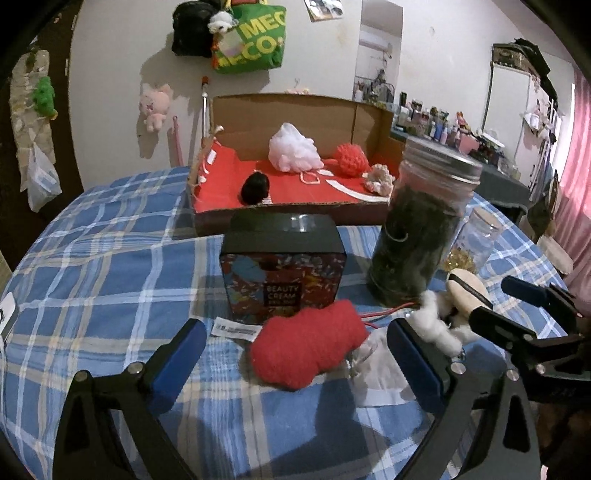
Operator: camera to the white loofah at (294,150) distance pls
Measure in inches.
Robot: 13 inches
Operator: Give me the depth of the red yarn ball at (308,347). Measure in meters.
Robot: 0.12 meters
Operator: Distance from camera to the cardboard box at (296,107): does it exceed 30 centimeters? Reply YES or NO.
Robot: YES
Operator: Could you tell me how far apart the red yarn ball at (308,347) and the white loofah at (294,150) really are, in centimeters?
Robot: 31 centimeters
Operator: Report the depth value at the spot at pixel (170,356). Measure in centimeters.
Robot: 7 centimeters
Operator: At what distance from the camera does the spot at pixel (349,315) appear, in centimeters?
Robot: 13 centimeters
